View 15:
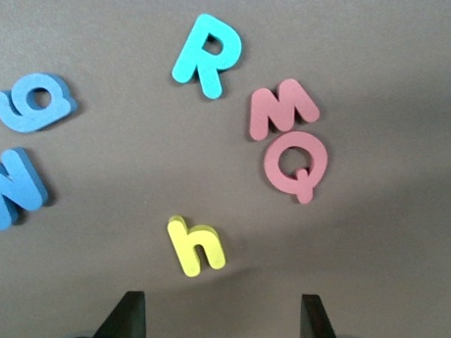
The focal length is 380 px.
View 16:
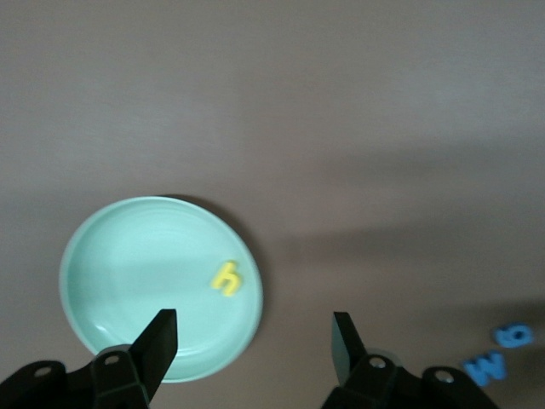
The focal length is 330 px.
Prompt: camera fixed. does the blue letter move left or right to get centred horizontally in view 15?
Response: Right

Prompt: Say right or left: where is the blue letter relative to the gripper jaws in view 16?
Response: Right

